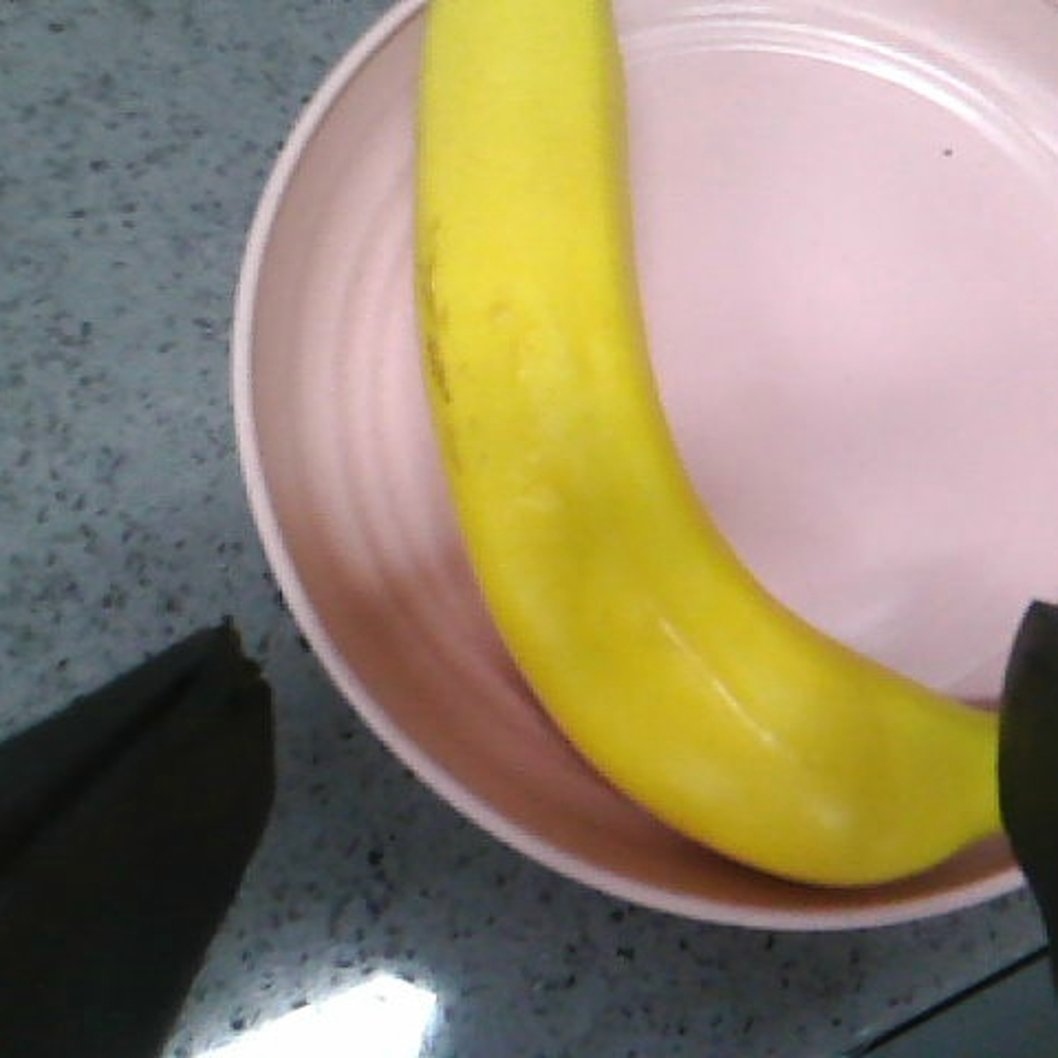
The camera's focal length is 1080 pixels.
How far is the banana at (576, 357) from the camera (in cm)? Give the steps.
Real span ≈ 15.7 cm
Edges: (421, 70), (862, 884)
Apparent span = √((862 − 421)² + (884 − 70)²) = 926 px
Depth = focal length × real span ÷ apparent span = 1080 × 15.7 ÷ 926 = 18.3 cm
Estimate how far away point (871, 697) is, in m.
0.172
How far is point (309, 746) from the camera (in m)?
0.194
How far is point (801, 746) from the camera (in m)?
0.164
